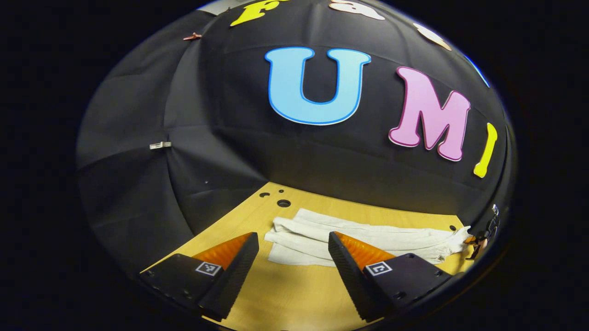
Which is further off, the surface at x=220, y=70 or the surface at x=191, y=170?
A) the surface at x=220, y=70
B) the surface at x=191, y=170
B)

Could you work out the distance between the white trousers located at x=368, y=231 and the surface at x=323, y=226?
A) 16.1 cm
B) 26.8 cm
A)

Which sits closer to the camera, the white trousers located at x=368, y=231 or the surface at x=174, y=209, in this frame?
A) the white trousers located at x=368, y=231
B) the surface at x=174, y=209
A)

So how far away from us is the surface at x=293, y=168 in this picture?
A) 101.8 cm
B) 58.6 cm
B)

If I drew a straight line from the surface at x=277, y=232 to the surface at x=293, y=168, how long would it be?
A) 16.4 cm
B) 9.2 cm
C) 51.3 cm
D) 29.0 cm
D)

is the surface at x=323, y=226 behind the surface at x=234, y=116 depth-wise
A) Yes
B) No
B)

Tell me how far into the scene the surface at x=277, y=232 sits, measured from the camera.
A) 68.6 cm
B) 39.9 cm
B)

Estimate the real-world distance between the surface at x=174, y=209 and the surface at x=234, y=116.
A) 27.9 cm
B) 120.9 cm
C) 58.0 cm
D) 251.8 cm
C)

